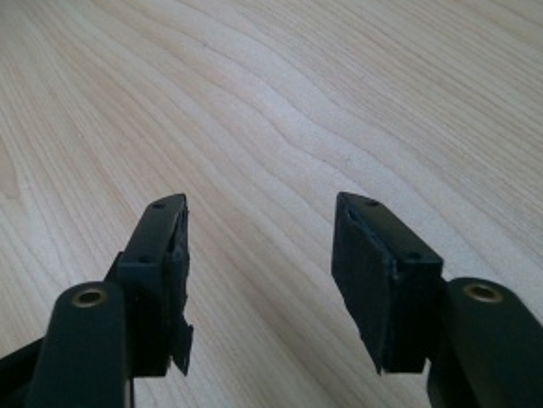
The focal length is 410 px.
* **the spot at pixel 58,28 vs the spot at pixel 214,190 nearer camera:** spot at pixel 214,190
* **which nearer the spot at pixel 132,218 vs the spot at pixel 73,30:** spot at pixel 132,218
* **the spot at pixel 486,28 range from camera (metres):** 0.19
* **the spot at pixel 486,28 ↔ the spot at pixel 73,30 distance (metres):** 0.20
